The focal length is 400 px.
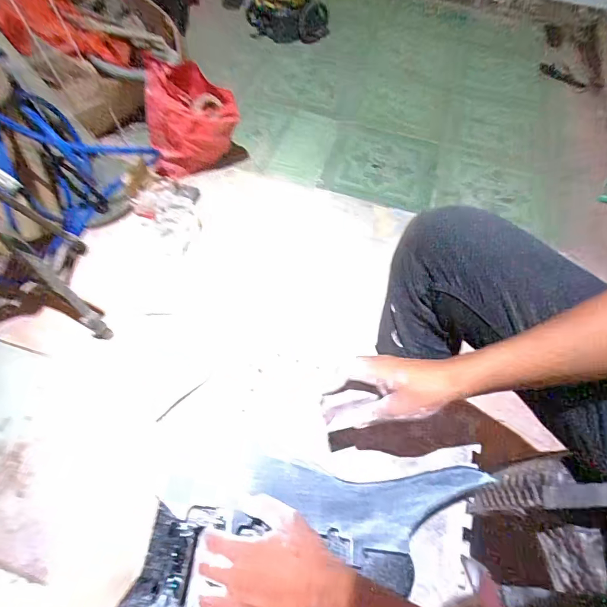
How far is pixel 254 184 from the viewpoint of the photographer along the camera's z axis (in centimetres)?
130.0

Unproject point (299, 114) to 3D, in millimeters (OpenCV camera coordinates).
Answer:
(-17, -720, 1528)

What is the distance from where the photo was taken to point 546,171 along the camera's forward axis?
1.429 meters

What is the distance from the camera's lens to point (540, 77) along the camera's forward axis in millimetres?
1775

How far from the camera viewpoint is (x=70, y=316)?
1028mm

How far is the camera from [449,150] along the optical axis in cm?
139.1

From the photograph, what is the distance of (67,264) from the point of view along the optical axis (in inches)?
43.45

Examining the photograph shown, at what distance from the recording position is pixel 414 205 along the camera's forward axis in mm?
1313

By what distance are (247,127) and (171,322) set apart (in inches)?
30.05

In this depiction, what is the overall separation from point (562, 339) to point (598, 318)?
0.118ft

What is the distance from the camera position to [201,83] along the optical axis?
3.751 feet

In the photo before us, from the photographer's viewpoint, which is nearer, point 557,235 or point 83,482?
point 83,482

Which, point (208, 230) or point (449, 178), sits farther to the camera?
point (449, 178)

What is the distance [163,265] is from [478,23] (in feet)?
5.874

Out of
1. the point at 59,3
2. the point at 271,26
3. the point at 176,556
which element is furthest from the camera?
the point at 271,26

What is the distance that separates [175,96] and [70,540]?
1.122m

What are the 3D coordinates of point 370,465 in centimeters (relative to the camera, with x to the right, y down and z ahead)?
(8.4, 20.3, 50.4)

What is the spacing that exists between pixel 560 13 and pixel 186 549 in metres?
2.596

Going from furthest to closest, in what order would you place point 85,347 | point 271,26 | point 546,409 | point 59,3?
point 271,26 > point 59,3 > point 85,347 > point 546,409

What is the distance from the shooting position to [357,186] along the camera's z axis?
4.369ft

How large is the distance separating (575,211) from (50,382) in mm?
1652

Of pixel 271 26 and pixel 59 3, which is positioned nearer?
pixel 59 3

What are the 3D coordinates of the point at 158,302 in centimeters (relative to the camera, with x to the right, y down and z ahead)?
(-38.2, -0.2, 105.6)
